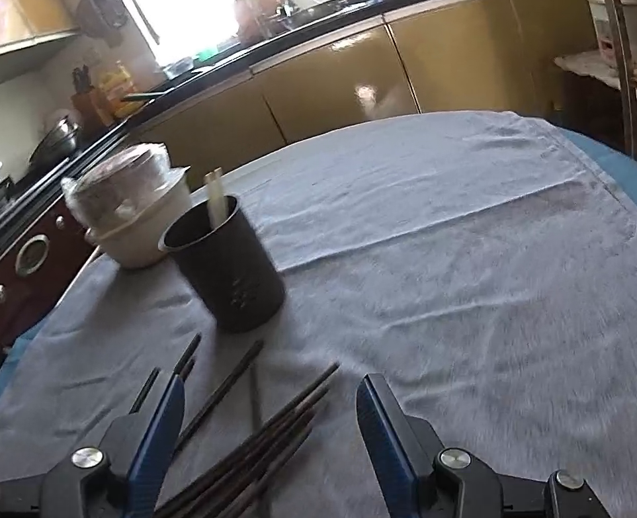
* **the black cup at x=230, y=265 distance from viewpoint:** 12.8 inches
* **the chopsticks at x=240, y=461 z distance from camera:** 9.7 inches
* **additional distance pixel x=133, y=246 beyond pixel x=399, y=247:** 6.1 inches
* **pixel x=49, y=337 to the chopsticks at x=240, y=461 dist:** 17.5 inches
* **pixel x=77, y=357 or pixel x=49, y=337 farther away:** pixel x=49, y=337
